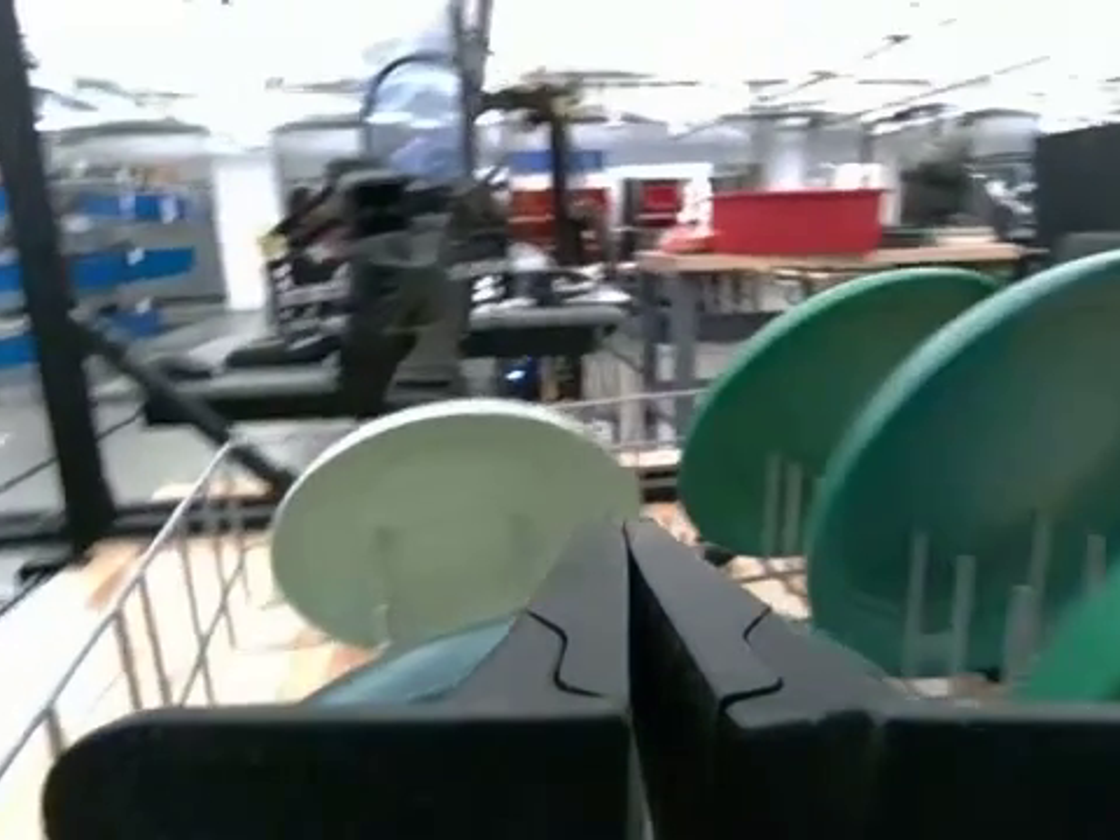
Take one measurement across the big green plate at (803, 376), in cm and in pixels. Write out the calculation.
Actual size ≈ 22.2 cm
Edge pixels: (703, 537), (905, 269)
Size in the image = √((905 − 703)² + (537 − 269)²) = 336 px
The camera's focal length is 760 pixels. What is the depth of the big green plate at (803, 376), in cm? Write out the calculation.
Distance = focal length × actual size ÷ size in the image = 760 × 22.2 ÷ 336 = 50.2 cm
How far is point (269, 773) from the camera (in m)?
0.035
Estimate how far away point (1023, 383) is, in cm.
34.0
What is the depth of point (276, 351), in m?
1.222
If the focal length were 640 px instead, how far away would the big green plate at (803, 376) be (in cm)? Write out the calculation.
Distance = focal length × actual size ÷ size in the image = 640 × 22.2 ÷ 336 = 42.3 cm
